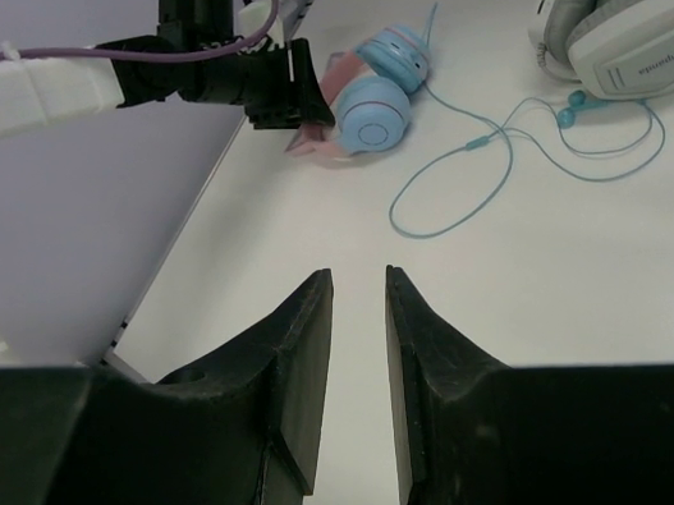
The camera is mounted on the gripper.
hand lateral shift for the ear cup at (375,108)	right by 0.6 centimeters
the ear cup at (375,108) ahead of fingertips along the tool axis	36.1 centimeters
